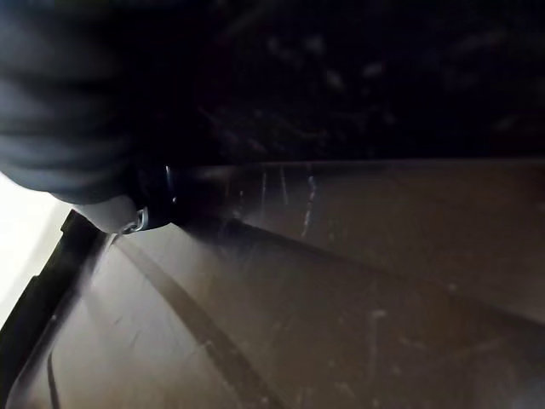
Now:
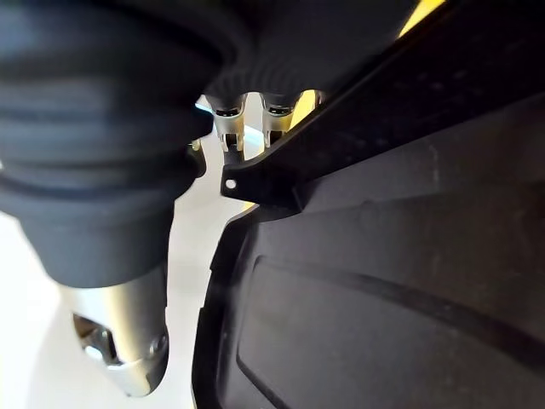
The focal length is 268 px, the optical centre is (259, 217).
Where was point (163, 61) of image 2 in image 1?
on the gripper
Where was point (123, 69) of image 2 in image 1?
on the gripper
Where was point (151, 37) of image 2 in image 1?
on the gripper
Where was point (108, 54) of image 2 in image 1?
on the gripper
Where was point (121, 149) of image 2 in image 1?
on the gripper
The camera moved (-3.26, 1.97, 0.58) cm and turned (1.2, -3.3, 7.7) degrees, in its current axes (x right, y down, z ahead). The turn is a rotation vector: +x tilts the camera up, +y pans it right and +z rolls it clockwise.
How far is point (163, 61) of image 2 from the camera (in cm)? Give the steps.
Match in image 1: it moves with the camera, so can't triangulate
Estimated depth ~ 4.9 cm
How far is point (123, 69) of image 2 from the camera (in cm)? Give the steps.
Match in image 1: it moves with the camera, so can't triangulate
Estimated depth ~ 4.6 cm
